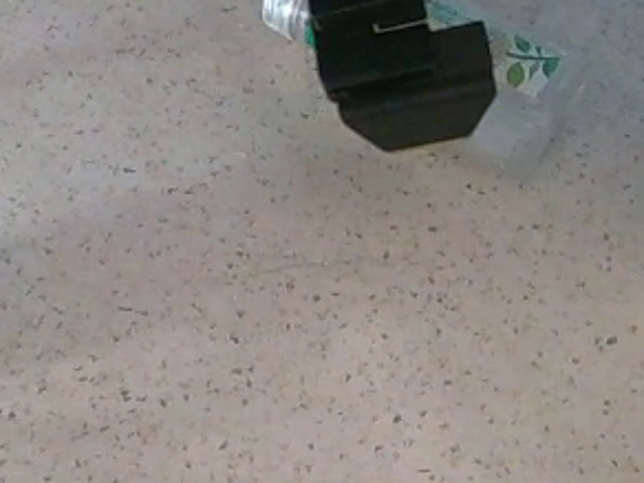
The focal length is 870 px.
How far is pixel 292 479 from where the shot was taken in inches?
14.85

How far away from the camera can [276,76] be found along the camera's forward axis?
18.63 inches

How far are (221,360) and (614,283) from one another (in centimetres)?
18.7

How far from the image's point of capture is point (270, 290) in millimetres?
416

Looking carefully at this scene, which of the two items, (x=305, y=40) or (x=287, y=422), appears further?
(x=305, y=40)

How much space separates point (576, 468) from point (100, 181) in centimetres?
26.3

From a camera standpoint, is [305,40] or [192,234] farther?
[305,40]

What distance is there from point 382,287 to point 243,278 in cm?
6.6

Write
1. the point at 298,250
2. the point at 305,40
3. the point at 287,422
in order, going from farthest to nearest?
1. the point at 305,40
2. the point at 298,250
3. the point at 287,422

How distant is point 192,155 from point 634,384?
236mm

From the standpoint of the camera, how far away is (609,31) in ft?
1.615

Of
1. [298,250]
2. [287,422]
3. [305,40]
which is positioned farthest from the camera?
[305,40]

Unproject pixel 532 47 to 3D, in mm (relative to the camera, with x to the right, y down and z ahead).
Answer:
(96, -90, 412)

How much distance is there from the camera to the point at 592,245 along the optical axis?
43.3 centimetres

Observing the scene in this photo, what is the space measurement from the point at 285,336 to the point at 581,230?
6.03 inches

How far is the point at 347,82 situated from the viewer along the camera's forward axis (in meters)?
0.331

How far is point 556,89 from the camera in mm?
405

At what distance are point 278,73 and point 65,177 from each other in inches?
5.10

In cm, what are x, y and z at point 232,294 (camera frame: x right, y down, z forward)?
(-4.4, 2.5, 41.5)

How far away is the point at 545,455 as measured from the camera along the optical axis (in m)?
0.387

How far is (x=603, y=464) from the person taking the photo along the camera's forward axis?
0.386 metres

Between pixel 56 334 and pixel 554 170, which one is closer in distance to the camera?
pixel 56 334

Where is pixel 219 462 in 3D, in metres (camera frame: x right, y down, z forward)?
(-0.046, 0.097, 0.379)
